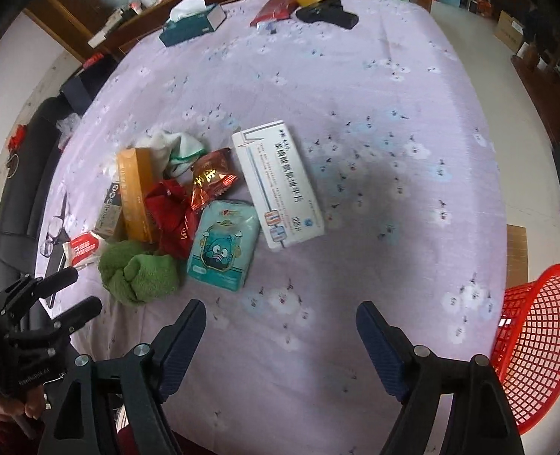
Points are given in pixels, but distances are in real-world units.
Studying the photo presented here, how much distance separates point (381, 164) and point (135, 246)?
26.1cm

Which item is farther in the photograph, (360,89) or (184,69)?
(184,69)

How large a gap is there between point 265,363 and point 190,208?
16.4 centimetres

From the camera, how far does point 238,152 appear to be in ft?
0.639

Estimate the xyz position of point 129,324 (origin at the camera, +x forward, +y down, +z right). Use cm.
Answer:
(22.7, 12.0, -19.2)

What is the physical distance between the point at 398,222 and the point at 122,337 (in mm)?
347

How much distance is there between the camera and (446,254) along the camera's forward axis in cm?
16.6

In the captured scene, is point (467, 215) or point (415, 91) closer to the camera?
point (467, 215)

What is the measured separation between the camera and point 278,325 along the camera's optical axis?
0.189 m

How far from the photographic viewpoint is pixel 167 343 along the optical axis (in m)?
0.073

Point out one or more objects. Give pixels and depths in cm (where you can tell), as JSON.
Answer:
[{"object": "tissue box", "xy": [193, 24]}, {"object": "teal packet", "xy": [225, 244], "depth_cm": 19.9}, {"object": "red basket", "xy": [541, 349]}, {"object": "lilac flowered cloth", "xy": [360, 150], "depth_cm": 21.3}, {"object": "white pill box", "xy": [279, 184], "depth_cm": 19.3}]

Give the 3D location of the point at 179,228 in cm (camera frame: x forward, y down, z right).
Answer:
(22.2, 0.0, -10.4)

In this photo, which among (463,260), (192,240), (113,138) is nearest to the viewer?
(463,260)

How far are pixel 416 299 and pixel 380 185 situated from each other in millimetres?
108

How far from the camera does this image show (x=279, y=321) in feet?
0.622

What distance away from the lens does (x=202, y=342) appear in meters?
0.200

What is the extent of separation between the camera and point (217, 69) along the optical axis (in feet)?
1.010

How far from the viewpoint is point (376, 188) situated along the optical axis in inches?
7.85
